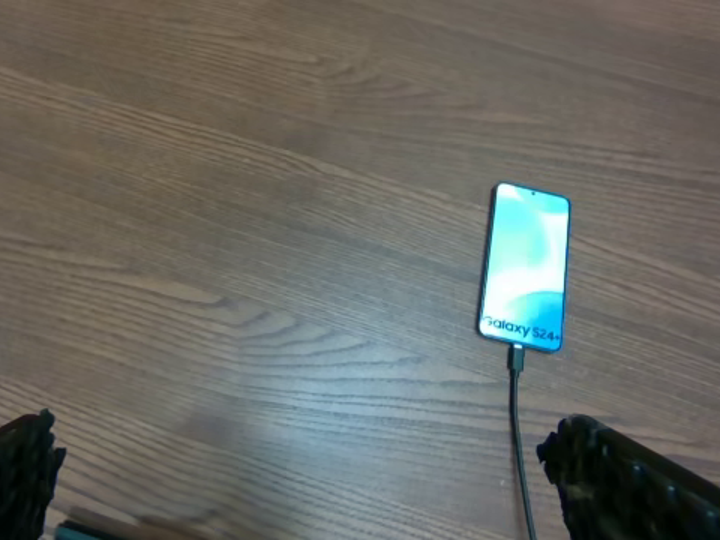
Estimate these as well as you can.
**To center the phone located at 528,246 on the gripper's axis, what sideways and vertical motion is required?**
It's 23 cm right and 11 cm down.

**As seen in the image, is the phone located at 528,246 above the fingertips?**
Yes.

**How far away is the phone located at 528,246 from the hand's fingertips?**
44 cm away.

